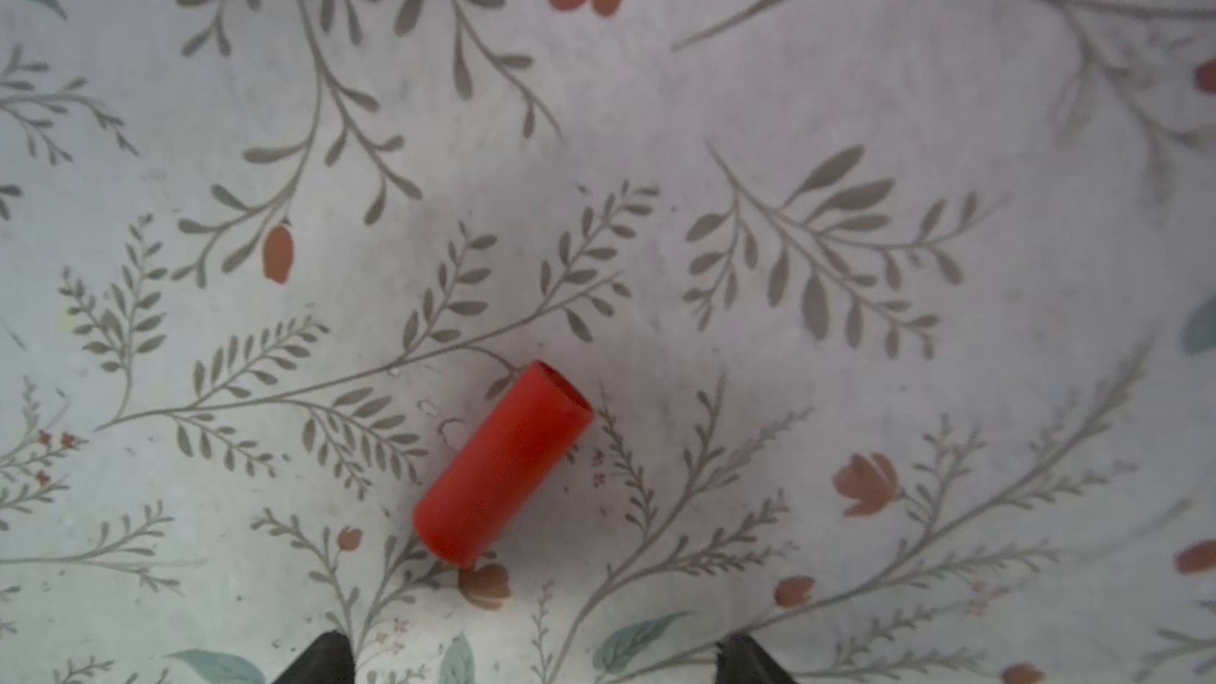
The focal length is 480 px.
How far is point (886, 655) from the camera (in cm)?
9.9
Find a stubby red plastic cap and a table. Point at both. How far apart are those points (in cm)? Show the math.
Stubby red plastic cap: at (502, 465), depth: about 9.5 cm
Table: at (821, 80), depth: about 8.3 cm
Difference in the image plane: about 8.5 cm
Depth difference = 9.5 - 8.3 = 1.2 cm
Straight-line distance = sqrt(difference in the image plane^2 + depth difference^2) = sqrt(8.5^2 + 1.2^2) = 8.6 cm
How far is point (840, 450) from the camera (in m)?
0.094
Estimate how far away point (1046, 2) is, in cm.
7.8
